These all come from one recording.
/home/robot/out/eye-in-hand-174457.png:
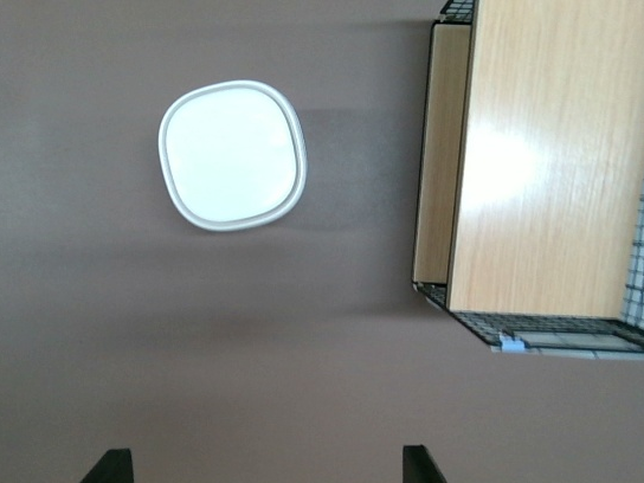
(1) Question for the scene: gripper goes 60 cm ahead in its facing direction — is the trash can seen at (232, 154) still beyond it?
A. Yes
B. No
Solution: B
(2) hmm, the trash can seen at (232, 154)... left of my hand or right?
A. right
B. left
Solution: B
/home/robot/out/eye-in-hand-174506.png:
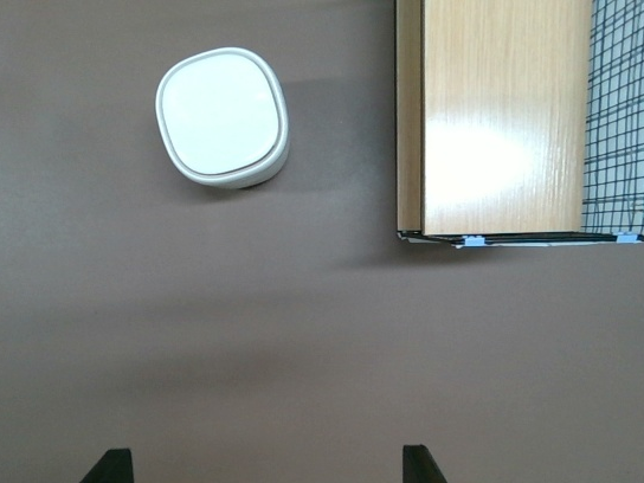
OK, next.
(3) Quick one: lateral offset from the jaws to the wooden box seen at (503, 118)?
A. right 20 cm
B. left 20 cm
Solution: A
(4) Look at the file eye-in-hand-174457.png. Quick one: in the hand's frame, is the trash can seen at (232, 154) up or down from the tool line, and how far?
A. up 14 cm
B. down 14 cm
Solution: A
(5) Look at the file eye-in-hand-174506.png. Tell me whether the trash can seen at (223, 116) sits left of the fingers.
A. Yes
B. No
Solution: A
